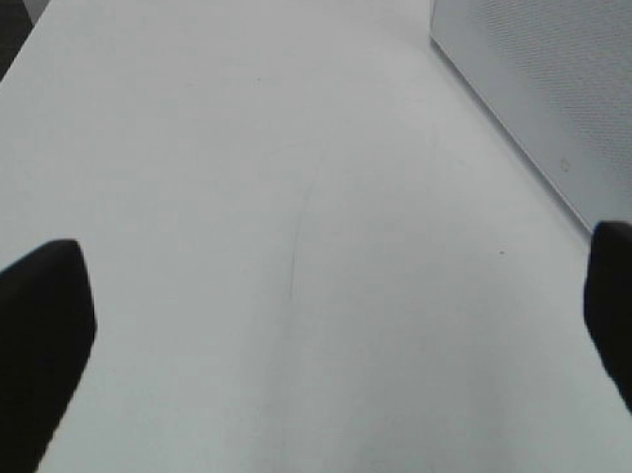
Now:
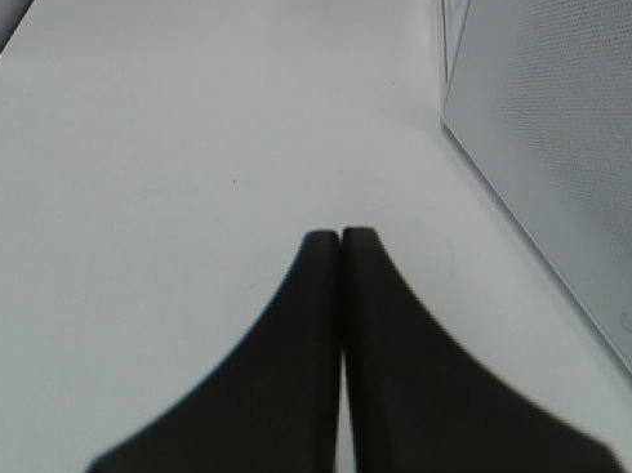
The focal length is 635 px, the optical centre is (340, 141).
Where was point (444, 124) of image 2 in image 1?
[432, 39]
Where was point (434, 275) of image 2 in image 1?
[419, 147]
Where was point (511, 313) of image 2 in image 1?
[479, 173]
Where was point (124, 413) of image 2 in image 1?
[179, 231]
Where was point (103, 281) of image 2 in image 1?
[158, 146]
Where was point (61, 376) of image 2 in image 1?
[129, 207]
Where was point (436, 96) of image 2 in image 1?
[426, 20]
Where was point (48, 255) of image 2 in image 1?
[113, 127]
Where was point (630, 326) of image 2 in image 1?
[568, 171]
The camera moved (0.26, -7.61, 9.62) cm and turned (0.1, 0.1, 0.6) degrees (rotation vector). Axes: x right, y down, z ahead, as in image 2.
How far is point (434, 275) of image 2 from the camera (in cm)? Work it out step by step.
Same point in image 1: (419, 147)
Lens distortion: small
Without the rotation = (419, 147) rotated by (-0.1, -0.1, -0.6) degrees = (418, 147)
Disparity in y = 147 − 275 = -128 px
Pixels from centre = 147 − 141 = 6 px
Depth = (focal length × move down − pixels from centre × move ahead) ÷ disparity = (635 × (-7.61) − 6 × 9.62) ÷ (-128) = (-4832.35 − 57.72) ÷ (-128) = -4890.07 ÷ (-128) = 38.2 cm
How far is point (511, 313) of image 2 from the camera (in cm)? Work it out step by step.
Same point in image 1: (479, 173)
Lens distortion: small
Without the rotation = (479, 173) rotated by (-0.1, -0.1, -0.6) degrees = (478, 173)
Disparity in y = 173 − 313 = -140 px
Pixels from centre = 173 − 141 = 32 px
Depth = (focal length × move down − pixels from centre × move ahead) ÷ disparity = (635 × (-7.61) − 32 × 9.62) ÷ (-140) = (-4832.35 − 307.84) ÷ (-140) = -5140.19 ÷ (-140) = 36.7 cm
